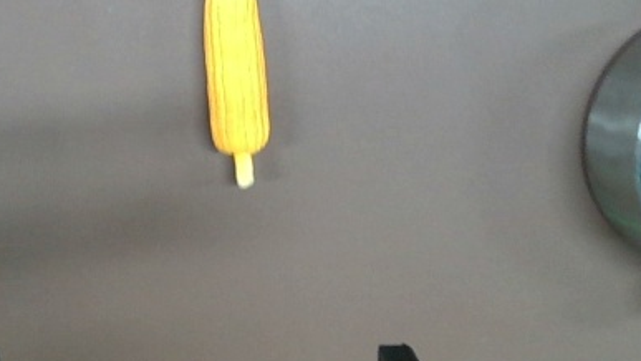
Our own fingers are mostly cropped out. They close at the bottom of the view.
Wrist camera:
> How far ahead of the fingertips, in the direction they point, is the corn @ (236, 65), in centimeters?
36 cm
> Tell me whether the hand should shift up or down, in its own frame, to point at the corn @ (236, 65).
up
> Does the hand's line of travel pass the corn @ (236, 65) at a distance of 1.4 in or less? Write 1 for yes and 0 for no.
0
